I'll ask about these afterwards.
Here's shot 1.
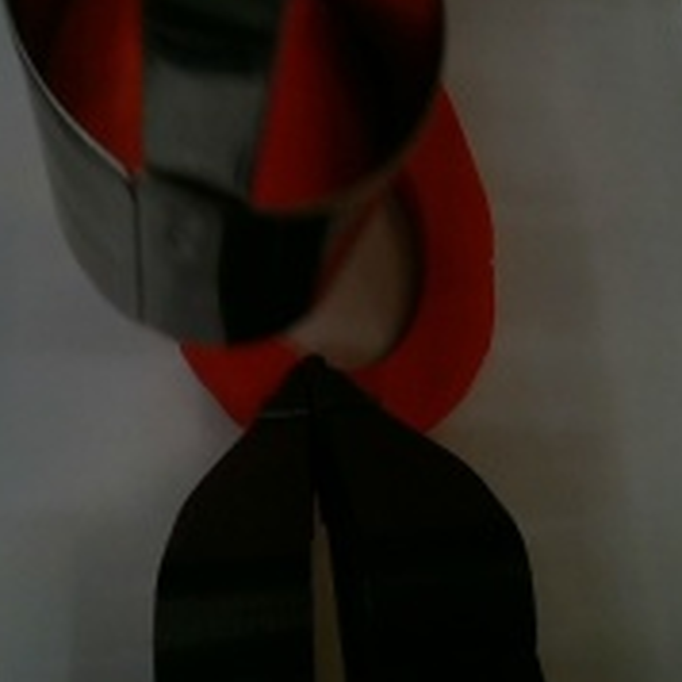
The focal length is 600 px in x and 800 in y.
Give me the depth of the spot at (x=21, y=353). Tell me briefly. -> I'd say 15.5 cm.
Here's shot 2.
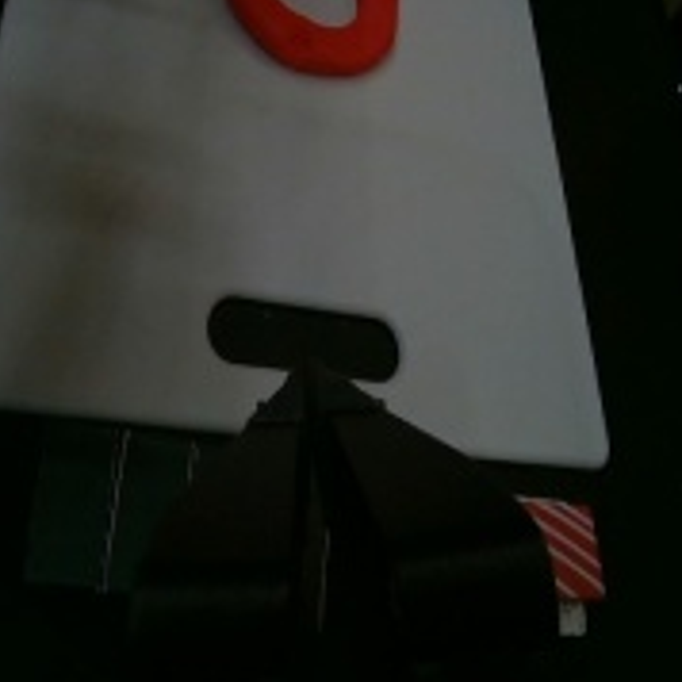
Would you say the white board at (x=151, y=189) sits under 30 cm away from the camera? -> yes
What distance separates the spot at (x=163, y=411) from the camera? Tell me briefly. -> 22.4 cm or so.
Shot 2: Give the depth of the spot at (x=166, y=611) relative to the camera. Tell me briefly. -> It's roughly 7.0 cm from the lens.
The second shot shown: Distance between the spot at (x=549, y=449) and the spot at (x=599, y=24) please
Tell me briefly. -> I get 21.0 cm.
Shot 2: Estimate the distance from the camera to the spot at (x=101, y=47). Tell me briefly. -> Roughly 25.7 cm from the viewpoint.
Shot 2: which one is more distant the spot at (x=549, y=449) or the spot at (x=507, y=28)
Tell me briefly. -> the spot at (x=507, y=28)
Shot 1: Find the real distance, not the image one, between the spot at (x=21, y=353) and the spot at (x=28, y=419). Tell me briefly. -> Best guess: 1.4 cm.
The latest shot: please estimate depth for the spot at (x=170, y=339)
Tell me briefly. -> Roughly 23.2 cm from the viewpoint.
